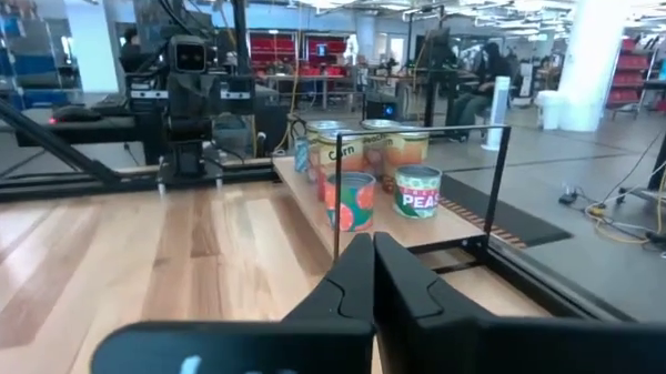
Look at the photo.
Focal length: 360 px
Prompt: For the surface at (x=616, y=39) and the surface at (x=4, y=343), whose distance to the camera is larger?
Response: The surface at (x=616, y=39)

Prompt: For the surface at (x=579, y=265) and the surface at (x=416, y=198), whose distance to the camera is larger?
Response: The surface at (x=579, y=265)

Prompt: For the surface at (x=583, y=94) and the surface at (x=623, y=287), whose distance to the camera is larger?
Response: The surface at (x=583, y=94)

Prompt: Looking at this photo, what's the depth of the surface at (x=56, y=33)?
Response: 14.0 feet

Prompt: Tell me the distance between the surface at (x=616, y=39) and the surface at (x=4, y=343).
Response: 18.5 feet

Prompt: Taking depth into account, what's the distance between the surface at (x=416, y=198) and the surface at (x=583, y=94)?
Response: 16.9 feet

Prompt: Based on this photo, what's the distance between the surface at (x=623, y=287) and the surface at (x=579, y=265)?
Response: 0.8 feet

